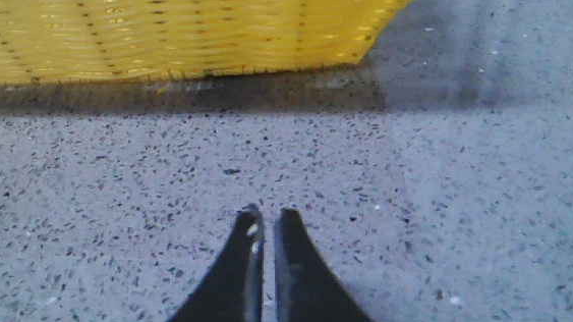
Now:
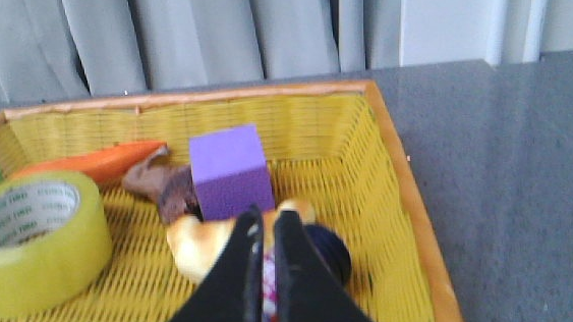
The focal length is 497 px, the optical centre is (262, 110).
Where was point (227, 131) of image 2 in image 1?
out of view
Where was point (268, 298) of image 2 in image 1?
moved
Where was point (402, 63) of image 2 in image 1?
out of view
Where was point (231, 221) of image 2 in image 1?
out of view
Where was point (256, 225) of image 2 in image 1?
on the gripper
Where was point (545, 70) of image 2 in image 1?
out of view
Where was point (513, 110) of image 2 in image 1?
out of view
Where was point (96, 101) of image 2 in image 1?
out of view
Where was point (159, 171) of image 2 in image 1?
out of view
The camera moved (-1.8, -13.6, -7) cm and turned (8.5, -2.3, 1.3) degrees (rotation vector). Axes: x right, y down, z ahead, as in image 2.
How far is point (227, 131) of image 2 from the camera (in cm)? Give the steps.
Same point in image 1: out of view, so can't triangulate
Estimated depth: about 42.7 cm
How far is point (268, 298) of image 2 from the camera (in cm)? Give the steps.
Same point in image 1: it moved, so can't triangulate
Estimated depth: about 9.3 cm
